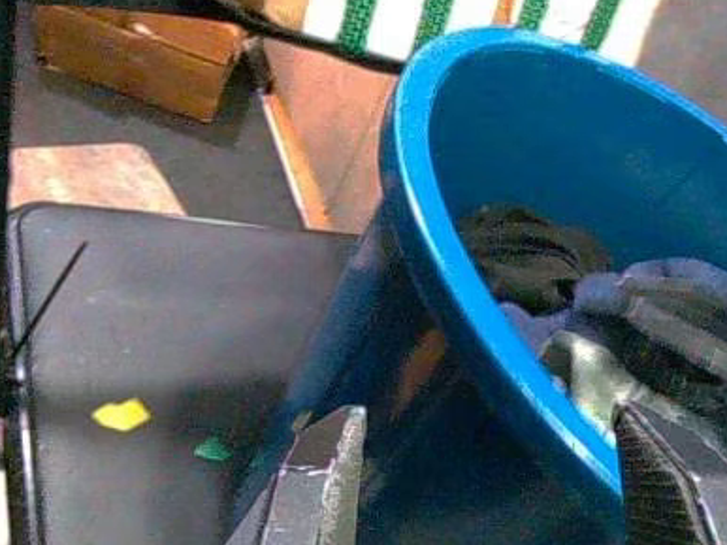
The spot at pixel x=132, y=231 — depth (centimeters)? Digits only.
60.1
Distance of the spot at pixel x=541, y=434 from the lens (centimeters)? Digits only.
20.6
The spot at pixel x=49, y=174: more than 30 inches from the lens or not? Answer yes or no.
yes
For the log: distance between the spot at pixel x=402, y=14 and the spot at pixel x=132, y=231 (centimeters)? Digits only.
30.7
